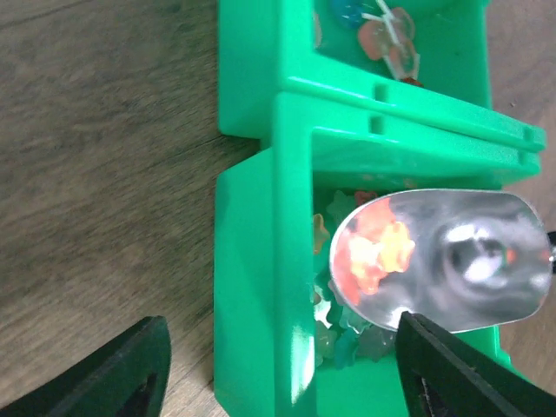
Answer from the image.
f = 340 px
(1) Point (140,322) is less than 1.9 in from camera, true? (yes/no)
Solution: no
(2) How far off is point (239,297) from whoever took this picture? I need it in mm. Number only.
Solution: 124
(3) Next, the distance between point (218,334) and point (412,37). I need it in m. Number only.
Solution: 0.218
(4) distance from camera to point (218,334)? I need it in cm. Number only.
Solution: 14.7
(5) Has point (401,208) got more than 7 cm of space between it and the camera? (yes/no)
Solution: yes
